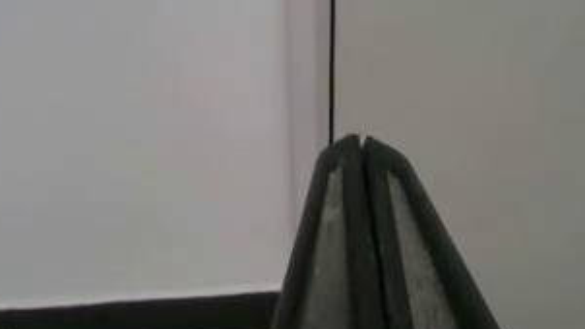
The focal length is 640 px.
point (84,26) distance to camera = 58.7 centimetres
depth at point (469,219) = 43.3 centimetres
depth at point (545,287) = 47.5 centimetres
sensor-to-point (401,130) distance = 38.9 centimetres
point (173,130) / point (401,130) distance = 31.4 centimetres
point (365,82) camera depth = 36.9 centimetres
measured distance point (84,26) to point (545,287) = 45.7 centimetres
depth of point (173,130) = 64.1 centimetres
